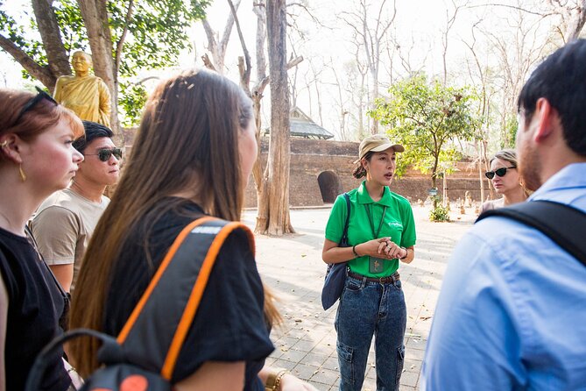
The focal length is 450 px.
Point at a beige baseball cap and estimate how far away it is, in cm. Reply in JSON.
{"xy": [377, 145], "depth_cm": 237.4}
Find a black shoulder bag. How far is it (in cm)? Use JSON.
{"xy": [336, 268], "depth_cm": 229.9}
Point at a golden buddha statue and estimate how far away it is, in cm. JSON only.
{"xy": [84, 91], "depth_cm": 429.3}
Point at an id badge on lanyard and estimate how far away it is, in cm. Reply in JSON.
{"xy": [375, 260], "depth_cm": 222.6}
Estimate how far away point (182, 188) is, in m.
1.151
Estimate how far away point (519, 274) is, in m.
1.040
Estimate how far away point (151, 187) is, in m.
1.141
